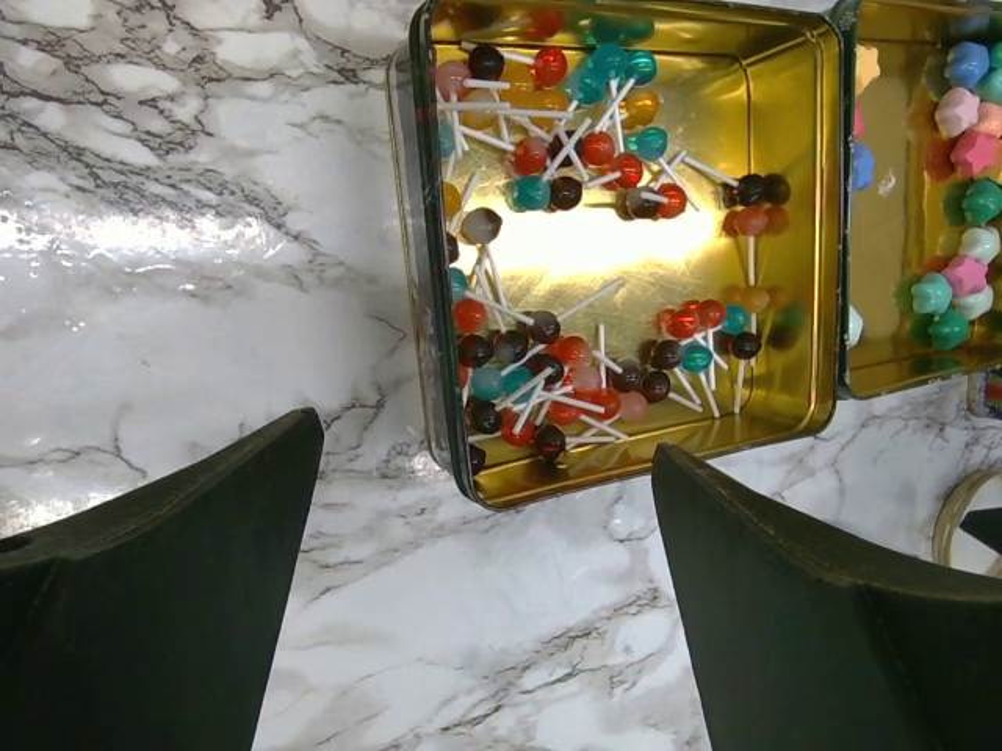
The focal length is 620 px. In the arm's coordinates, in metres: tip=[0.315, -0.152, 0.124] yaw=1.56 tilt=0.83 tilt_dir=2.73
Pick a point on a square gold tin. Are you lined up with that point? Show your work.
Square gold tin: pixel (749, 77)
Where the gripper would land, going straight down: (386, 399)
Gap right in the image ≈ 0.166 m
Gap up in the image ≈ 0.141 m
Image right, in the arm's axes = (cos(yaw), sin(yaw)) = (cos(1.56), sin(1.56)) = (0.011, 1.000)
Image up, in the arm's axes = (-sin(yaw), cos(yaw)) = (-1.000, 0.011)
Move = gap right × image right + gap up × image up = 0.166 × (0.011, 1.000) + 0.141 × (-1.000, 0.011) = (-0.139, 0.168) m
Target = tip + move = (0.315, -0.152) + (-0.139, 0.168) = (0.176, 0.016) m
Distance to move = √((-0.139)² + 0.168²) = 0.218 m
Lined up (within 0.02 m)? 0.218 ≥ 0.02, so no
